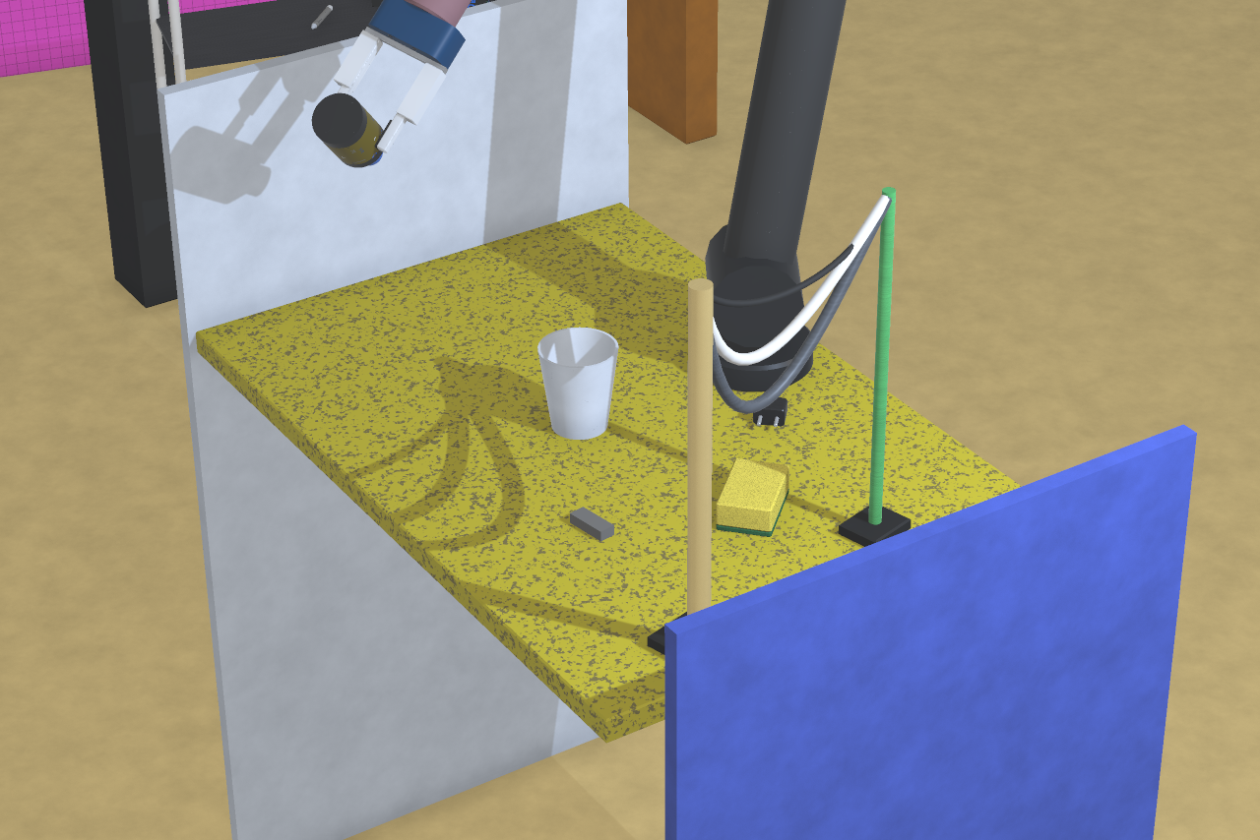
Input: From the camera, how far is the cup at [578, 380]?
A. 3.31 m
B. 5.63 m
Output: A. 3.31 m
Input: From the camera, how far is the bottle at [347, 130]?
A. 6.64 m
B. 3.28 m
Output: B. 3.28 m
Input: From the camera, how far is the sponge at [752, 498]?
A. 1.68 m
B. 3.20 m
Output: B. 3.20 m
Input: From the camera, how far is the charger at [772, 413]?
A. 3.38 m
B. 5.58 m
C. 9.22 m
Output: A. 3.38 m
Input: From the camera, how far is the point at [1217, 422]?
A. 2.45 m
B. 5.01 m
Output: B. 5.01 m
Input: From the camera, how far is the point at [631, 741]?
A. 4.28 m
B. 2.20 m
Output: A. 4.28 m
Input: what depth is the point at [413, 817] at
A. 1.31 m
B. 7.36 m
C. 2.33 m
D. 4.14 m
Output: D. 4.14 m
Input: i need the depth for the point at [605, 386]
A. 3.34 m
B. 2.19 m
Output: A. 3.34 m
